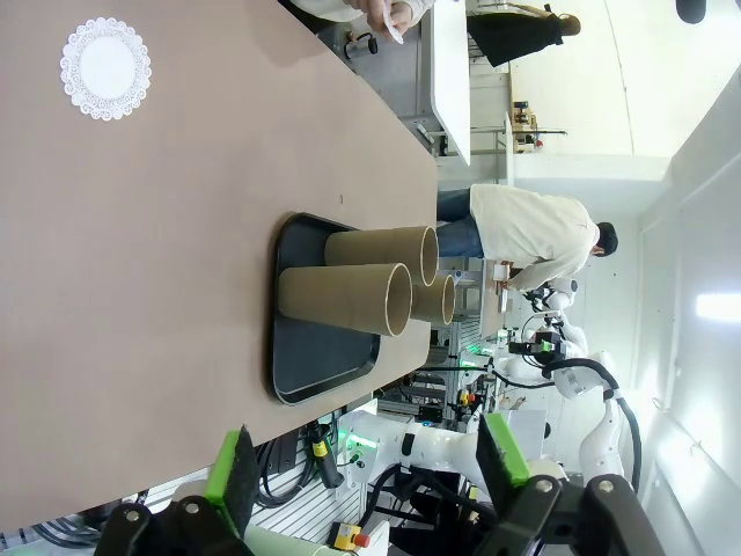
Question: Does the tan cup at pixel (x=366, y=298) measure less than 0.2 m from side to side?
Answer: Yes.

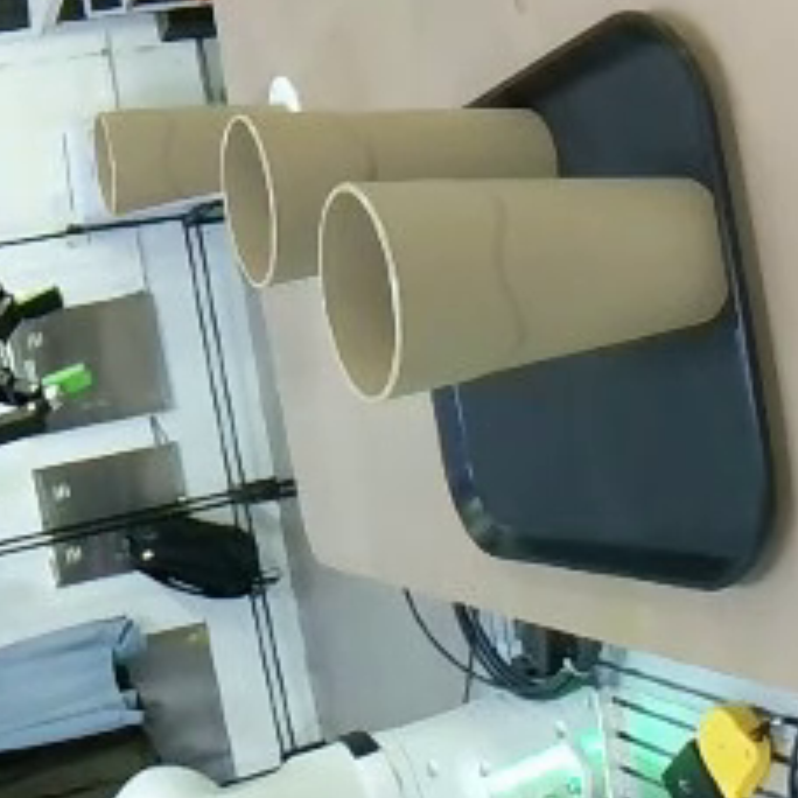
Question: Does the cup at pixel (x=460, y=281) measure less than 0.1 m from side to side?
Answer: Yes.

